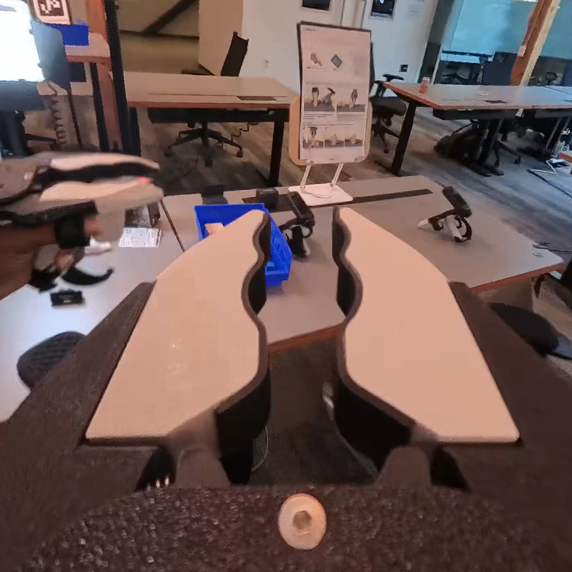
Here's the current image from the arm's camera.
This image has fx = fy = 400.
Query: Can you tell me which is farther away, the white stand located at [334, 97] or the spot at pixel [108, 407]? Reply in plain English.
Result: Depth comparison of the white stand located at [334, 97] and the spot at pixel [108, 407]: the farther is the white stand located at [334, 97].
Query: Which of these two is further from the camera: the spot at pixel [122, 347], the spot at pixel [7, 80]? Reply in plain English.
Result: Of the two, the spot at pixel [122, 347] and the spot at pixel [7, 80], the farther is the spot at pixel [7, 80].
Query: camera to the spot at pixel [492, 204] distance pls
Reply in plain English.
Result: The camera sees the spot at pixel [492, 204] at a depth of 342.1 centimeters.
Query: what depth is the spot at pixel [95, 471] at
Reply in plain English.
Result: Along the camera's viewing axis, the spot at pixel [95, 471] is 6.3 centimeters out.
Query: Which of the spot at pixel [64, 420] and the spot at pixel [207, 100] is the camera farther from? Reply in plain English.
Result: In this photo, of the spot at pixel [64, 420] and the spot at pixel [207, 100], the more distant one is the spot at pixel [207, 100].
